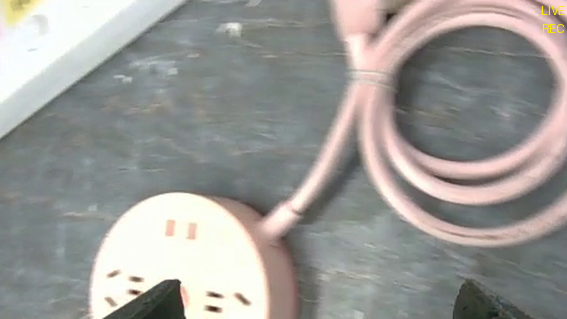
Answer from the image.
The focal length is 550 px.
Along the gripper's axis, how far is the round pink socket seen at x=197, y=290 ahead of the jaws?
I'd say 5.3 cm.
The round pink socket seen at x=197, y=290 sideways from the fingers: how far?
It's 5.6 cm left.
